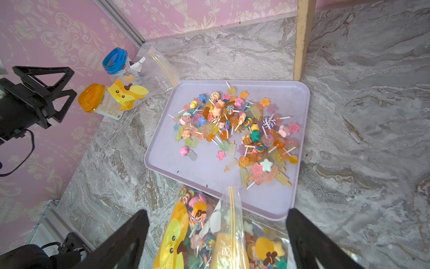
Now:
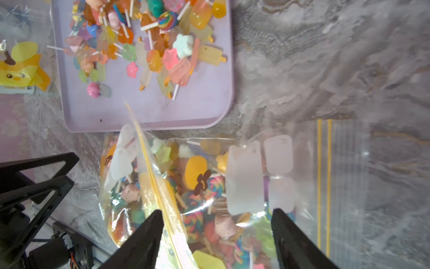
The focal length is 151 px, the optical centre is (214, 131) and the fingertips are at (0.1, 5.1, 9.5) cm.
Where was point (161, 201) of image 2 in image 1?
[235, 260]
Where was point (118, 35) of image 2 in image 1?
[220, 133]
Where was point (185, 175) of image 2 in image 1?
[255, 247]
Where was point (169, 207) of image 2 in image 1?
[245, 268]
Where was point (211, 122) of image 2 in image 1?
[273, 217]
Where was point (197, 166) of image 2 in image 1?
[266, 245]
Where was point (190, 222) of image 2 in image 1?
out of view
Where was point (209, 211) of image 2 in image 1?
out of view
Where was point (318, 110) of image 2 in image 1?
[340, 240]
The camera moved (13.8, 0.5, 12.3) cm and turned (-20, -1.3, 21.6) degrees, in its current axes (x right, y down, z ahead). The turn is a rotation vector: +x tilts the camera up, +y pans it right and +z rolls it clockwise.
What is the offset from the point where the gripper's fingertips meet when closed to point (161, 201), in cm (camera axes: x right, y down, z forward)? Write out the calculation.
Match in image 1: (235, 260)
Lens distortion: small
Without the rotation = (235, 260) rotated by (20, 1.3, -21.6) degrees = (264, 175)
Shift in x = 264 - 161 = 103 px
Pixels from centre = 264 - 214 = 50 px
Depth = (focal length * move right - pixels from centre * move ahead) / shift = (151 * 13.8 - 50 * 12.3) / 103 = (2083.8 - 615) / 103 = 1468.8 / 103 = 14.3 cm
Right of the camera ≈ -5.0 cm
Down from the camera ≈ 6.1 cm
From the fingertips = (right, down, depth) - fingertips = (-5.0, 6.1, 14.3) - (0.1, 5.1, 9.5) = (-5.1, 1.0, 4.8) cm
Between the fingers? no
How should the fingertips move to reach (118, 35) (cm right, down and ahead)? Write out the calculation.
Match in image 1: (220, 133)
Lens distortion: small
Without the rotation = (220, 133) rotated by (20, 1.3, -21.6) degrees = (214, 76)
Shift in x = 214 - 118 = 96 px
Pixels from centre = 214 - 214 = 0 px
Depth = (focal length * move right - pixels from centre * move ahead) / shift = (151 * 13.8 - 0 * 12.3) / 96 = (2083.8 - 0) / 96 = 2083.8 / 96 = 21.7 cm
Right of the camera ≈ -13.9 cm
Down from the camera ≈ -13.0 cm
From the fingertips = (right, down, depth) - fingertips = (-13.9, -13.0, 21.7) - (0.1, 5.1, 9.5) = (-14.0, -18.1, 12.2) cm
Between the fingers? no
